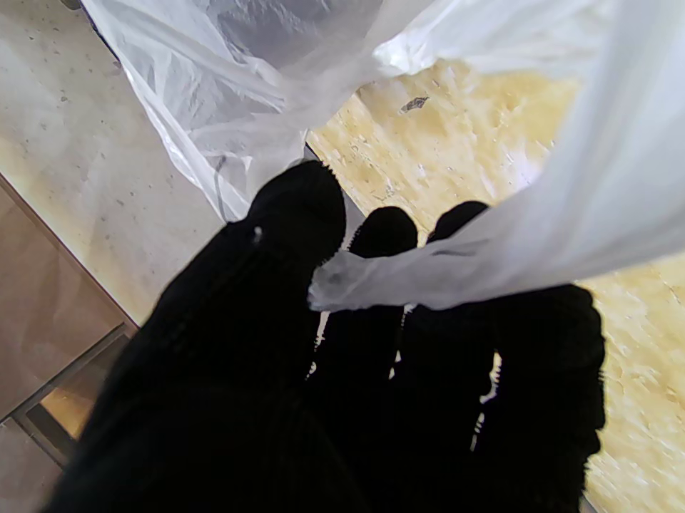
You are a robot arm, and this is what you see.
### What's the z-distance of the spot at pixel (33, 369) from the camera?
39.6cm

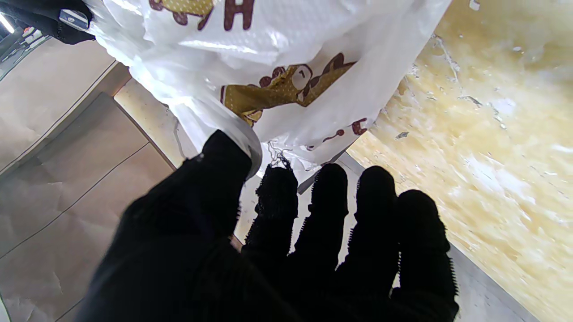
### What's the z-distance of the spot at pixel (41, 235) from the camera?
58.8cm

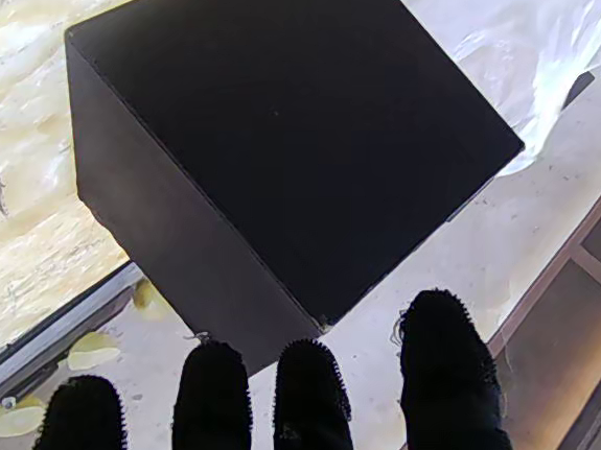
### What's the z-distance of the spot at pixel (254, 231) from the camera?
20.9cm

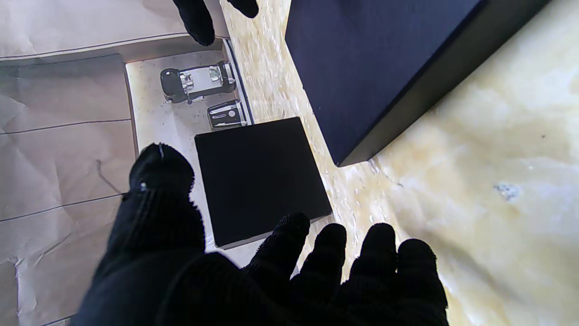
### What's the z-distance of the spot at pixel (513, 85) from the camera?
10.3cm

